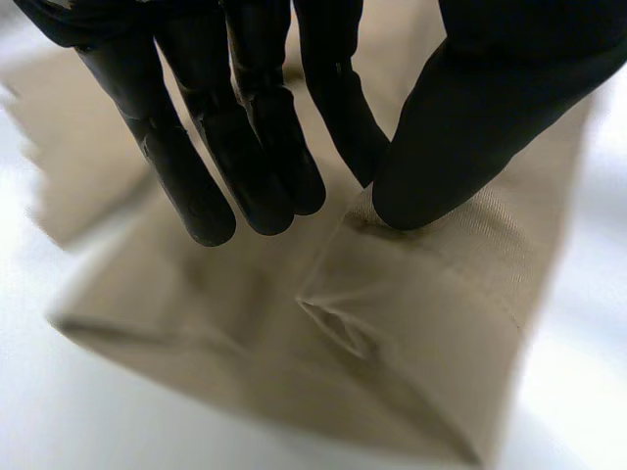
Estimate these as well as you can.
Measured from the camera, point (41,426) is 22.2 cm away.
From the lens, point (42,277) is about 28.7 cm away.
Of point (41,412) and point (37,186), the shallower in depth is point (41,412).
Point (592,284) lies at roughly 24.9 cm from the camera.
The photo places point (600,248) at a depth of 26.4 cm.
